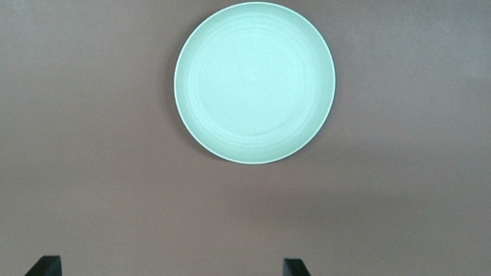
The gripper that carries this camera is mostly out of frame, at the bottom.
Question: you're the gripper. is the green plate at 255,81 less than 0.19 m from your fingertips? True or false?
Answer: false

